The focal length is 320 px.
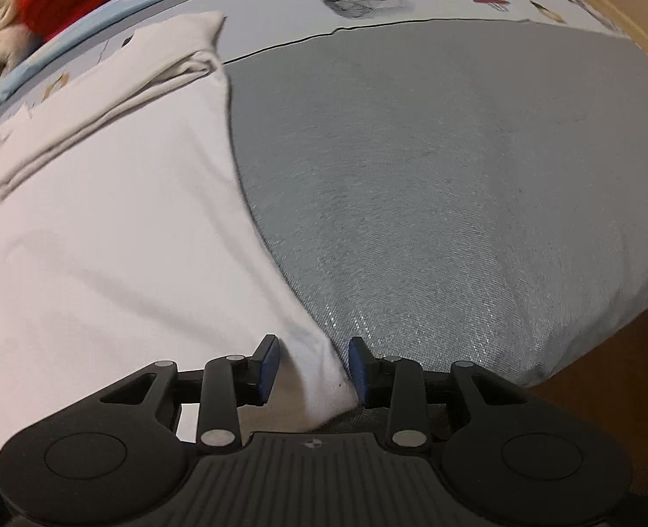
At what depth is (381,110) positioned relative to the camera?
23.0 cm

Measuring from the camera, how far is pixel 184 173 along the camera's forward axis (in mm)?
220

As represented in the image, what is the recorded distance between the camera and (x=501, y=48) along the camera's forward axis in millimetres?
267

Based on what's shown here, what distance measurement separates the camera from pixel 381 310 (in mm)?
170

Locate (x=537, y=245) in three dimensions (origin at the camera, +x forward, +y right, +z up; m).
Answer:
(0.176, 0.137, 0.012)

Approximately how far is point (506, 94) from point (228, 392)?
310mm

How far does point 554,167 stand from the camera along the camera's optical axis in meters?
0.199

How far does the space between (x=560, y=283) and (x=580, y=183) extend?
98 millimetres

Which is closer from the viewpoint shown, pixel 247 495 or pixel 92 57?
pixel 247 495

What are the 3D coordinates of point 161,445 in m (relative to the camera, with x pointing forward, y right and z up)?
(0.049, -0.031, -0.035)

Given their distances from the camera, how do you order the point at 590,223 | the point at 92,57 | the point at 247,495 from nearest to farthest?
the point at 247,495
the point at 590,223
the point at 92,57

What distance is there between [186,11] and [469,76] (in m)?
0.442

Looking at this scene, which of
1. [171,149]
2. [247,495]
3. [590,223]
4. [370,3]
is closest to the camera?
[247,495]

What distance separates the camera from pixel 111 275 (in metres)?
0.192

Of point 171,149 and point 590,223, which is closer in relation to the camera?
point 590,223

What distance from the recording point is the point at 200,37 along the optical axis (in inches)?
11.76

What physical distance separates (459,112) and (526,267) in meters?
0.135

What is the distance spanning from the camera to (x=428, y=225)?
18.7cm

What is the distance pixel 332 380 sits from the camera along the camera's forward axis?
0.148m

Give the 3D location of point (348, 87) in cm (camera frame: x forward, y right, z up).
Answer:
(24.3, 2.1, 14.7)

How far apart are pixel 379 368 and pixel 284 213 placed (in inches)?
4.96

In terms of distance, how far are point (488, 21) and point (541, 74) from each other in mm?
124

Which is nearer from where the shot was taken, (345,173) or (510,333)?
(510,333)
